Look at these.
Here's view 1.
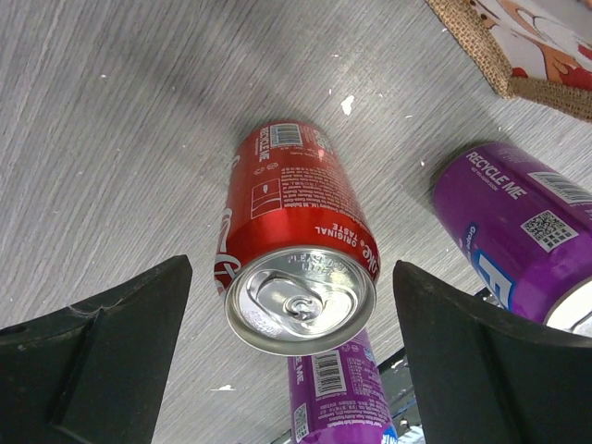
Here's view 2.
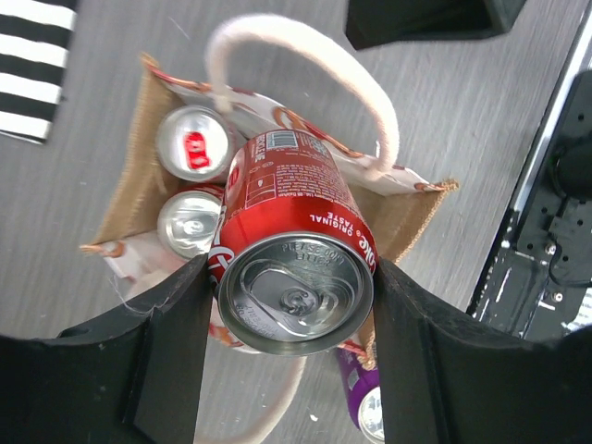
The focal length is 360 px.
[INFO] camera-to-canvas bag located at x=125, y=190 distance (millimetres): 239
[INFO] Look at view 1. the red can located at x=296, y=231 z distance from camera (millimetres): 118
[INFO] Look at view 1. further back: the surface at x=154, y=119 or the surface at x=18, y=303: surface at x=18, y=303
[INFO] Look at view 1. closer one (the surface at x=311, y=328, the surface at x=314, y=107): surface at x=311, y=328
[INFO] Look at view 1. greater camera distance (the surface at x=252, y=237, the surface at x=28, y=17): surface at x=28, y=17
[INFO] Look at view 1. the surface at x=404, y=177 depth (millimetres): 234
